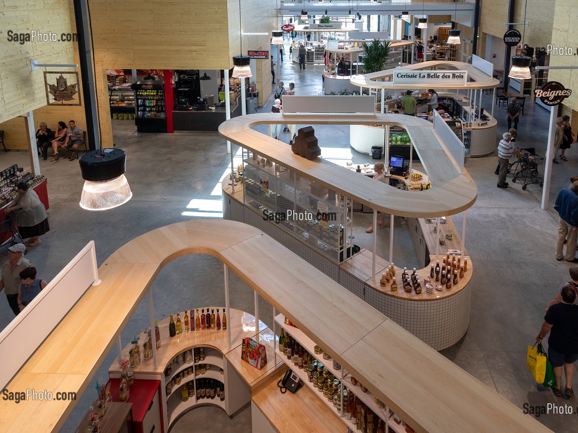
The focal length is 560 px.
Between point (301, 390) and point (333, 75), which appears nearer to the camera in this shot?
point (301, 390)

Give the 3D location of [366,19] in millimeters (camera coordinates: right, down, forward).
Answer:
(7652, -19471, 54836)

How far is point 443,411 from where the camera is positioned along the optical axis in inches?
153

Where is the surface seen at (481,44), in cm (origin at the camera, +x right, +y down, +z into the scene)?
(911, -816, 2615)

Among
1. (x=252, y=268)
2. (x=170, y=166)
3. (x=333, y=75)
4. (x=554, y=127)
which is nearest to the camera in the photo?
(x=252, y=268)

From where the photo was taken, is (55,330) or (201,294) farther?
(201,294)

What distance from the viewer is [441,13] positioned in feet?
83.7

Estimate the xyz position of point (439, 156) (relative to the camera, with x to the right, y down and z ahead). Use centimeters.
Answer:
(240, -96, 885)

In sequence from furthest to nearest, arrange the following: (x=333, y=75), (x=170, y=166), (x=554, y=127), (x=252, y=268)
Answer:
1. (x=333, y=75)
2. (x=170, y=166)
3. (x=554, y=127)
4. (x=252, y=268)

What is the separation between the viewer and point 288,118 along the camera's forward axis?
11.2m

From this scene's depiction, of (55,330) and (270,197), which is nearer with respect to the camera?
(55,330)

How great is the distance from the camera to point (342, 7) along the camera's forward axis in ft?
89.5

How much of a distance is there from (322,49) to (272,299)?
31.5 metres

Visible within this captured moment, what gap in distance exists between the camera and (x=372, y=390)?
4.13 m

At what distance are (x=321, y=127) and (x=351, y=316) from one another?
14798mm

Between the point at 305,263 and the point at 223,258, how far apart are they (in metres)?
0.90

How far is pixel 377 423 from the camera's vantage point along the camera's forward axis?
476 centimetres

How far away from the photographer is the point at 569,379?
6.57m

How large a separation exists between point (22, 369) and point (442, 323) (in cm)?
504

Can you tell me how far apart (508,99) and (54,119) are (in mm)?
15793

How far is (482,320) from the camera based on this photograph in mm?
8059

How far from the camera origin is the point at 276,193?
933 centimetres

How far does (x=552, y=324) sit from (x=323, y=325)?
3.23 metres
